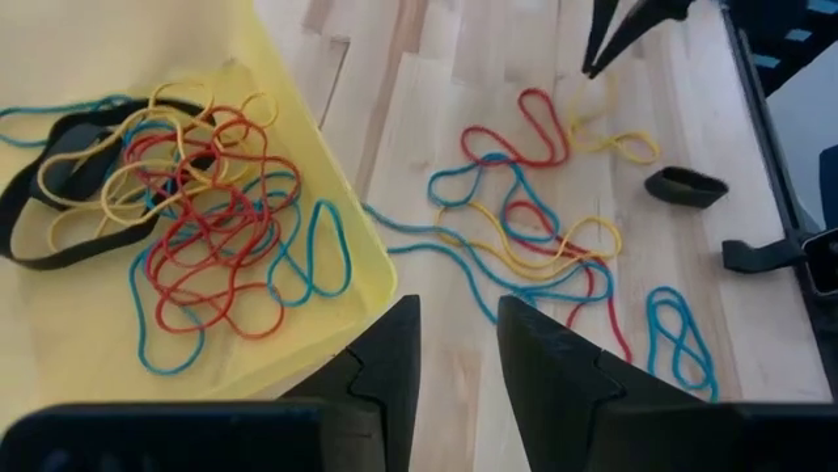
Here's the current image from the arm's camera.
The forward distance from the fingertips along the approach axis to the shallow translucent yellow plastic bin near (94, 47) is 241 millimetres.
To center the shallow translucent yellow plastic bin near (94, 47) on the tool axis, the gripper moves 252 millimetres left and 83 millimetres up.
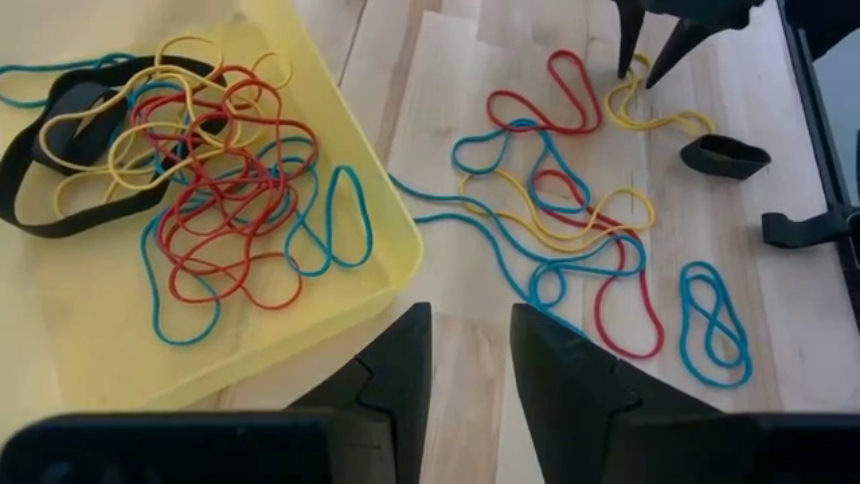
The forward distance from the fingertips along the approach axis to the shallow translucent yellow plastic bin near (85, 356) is 82 millimetres.
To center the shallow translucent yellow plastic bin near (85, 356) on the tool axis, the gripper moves 181 millimetres left and 67 millimetres down.
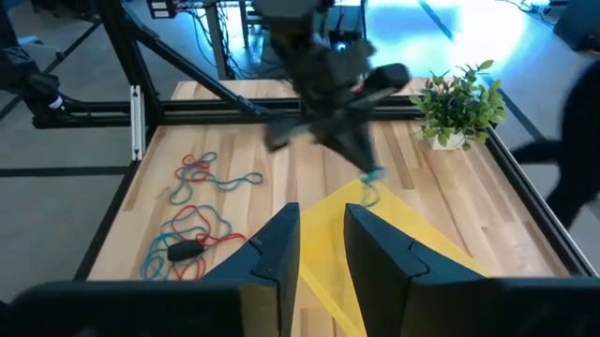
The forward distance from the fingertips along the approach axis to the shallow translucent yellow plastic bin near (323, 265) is 285 millimetres.
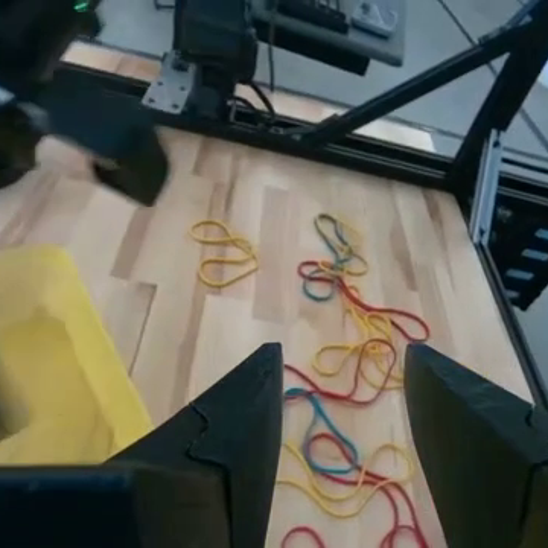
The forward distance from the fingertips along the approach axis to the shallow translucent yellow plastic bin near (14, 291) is 246 millimetres.
